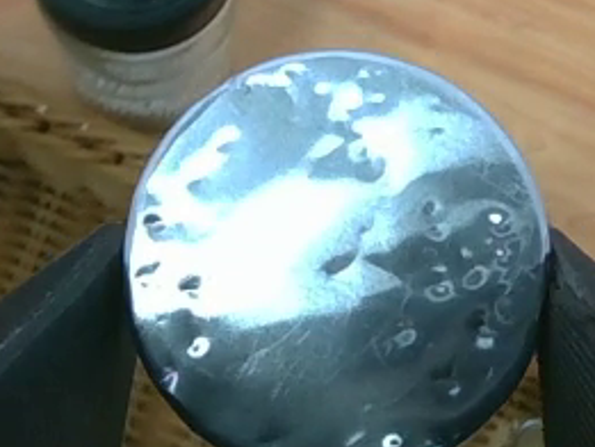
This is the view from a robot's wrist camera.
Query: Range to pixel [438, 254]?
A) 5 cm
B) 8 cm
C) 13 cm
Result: C
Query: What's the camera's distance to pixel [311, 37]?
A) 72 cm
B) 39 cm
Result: B
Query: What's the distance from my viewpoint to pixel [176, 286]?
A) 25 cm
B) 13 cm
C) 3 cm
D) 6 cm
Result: B
